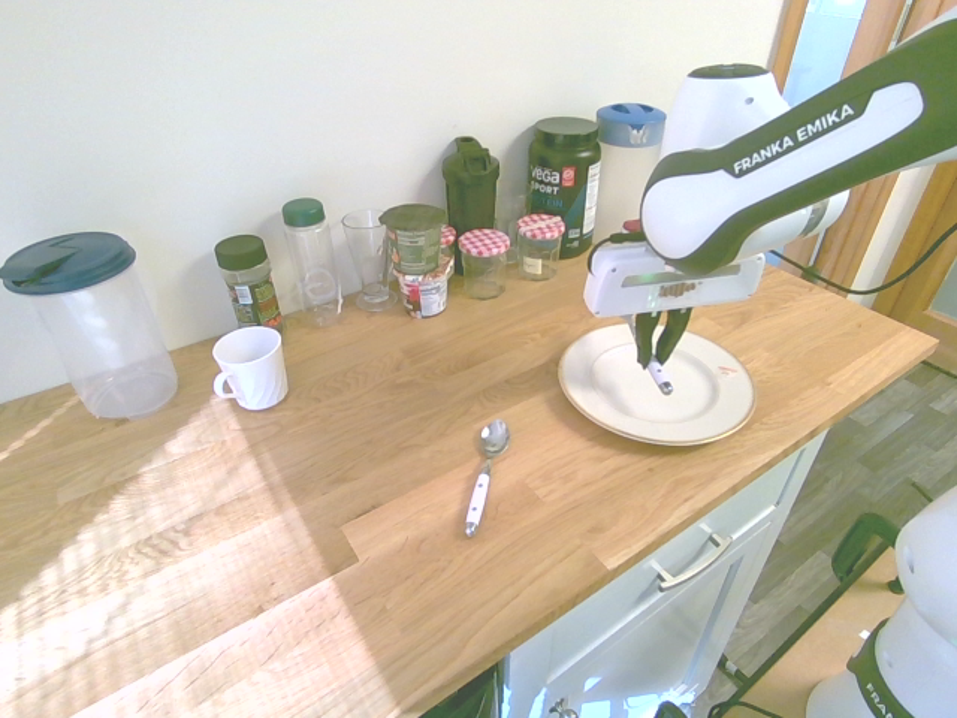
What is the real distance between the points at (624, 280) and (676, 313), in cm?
9.4
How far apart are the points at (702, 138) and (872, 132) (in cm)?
19.1
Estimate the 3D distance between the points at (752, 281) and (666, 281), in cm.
10.6
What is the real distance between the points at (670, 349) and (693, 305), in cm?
6.8
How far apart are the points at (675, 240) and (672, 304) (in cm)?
20.7
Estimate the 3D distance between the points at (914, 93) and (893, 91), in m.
0.010
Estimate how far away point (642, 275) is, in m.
0.635
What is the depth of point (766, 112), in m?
0.493
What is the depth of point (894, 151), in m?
0.344
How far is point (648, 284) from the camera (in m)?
0.642
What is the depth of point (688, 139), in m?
0.533
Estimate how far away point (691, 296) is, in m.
0.663
